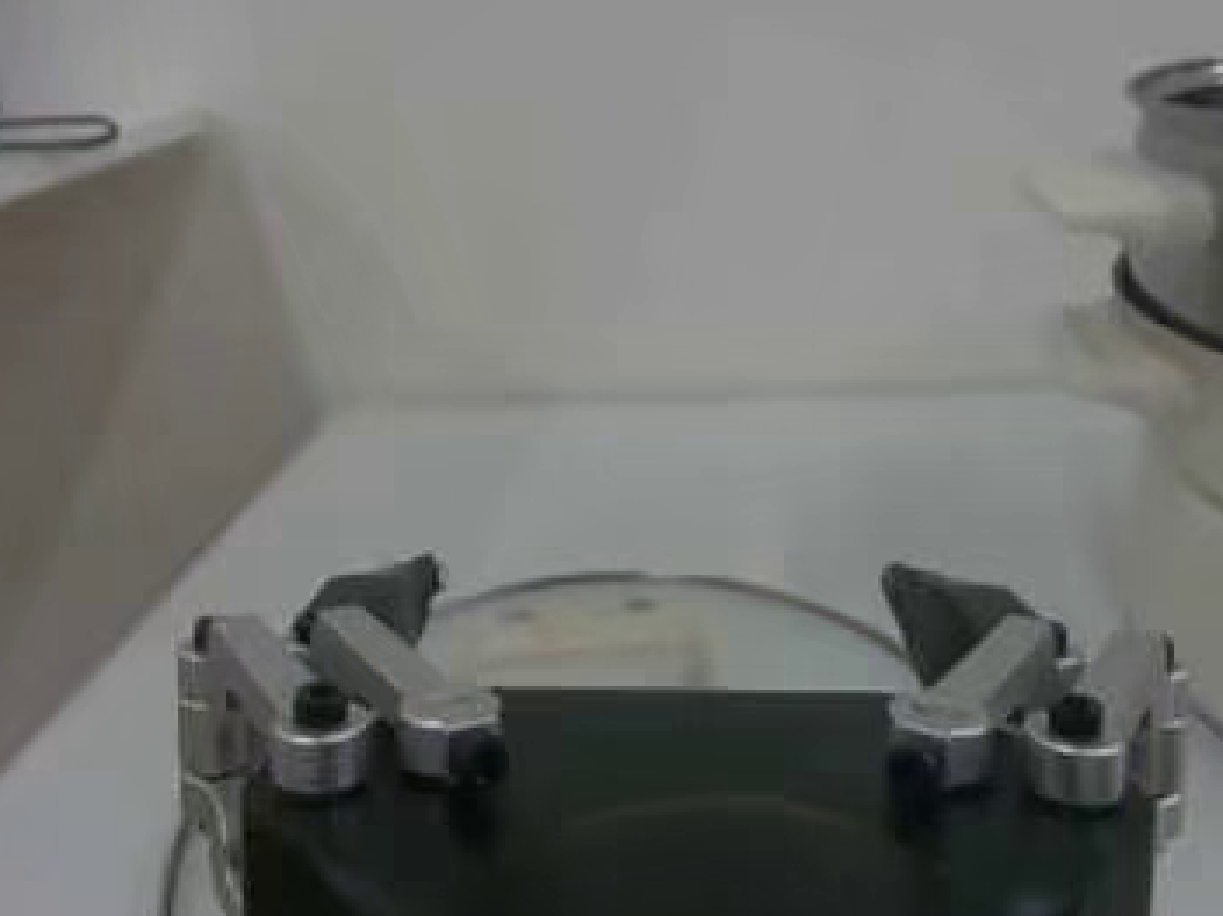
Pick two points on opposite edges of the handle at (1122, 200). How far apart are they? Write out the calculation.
Physical span ≈ 5.6 cm
Edge pixels: (1029, 200), (1210, 200)
Span in pixels = 1210 - 1029 = 181 px
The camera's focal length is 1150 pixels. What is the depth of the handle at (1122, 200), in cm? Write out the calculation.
Distance = focal length × physical span / span in pixels = 1150 × 5.6 / 181 = 35.6 cm
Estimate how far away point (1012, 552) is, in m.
0.533
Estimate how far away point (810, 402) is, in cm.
71.9
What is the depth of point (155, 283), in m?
0.799
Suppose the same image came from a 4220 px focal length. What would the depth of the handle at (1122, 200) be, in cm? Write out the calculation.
Distance = focal length × physical span / span in pixels = 4220 × 5.6 / 181 = 130.6 cm
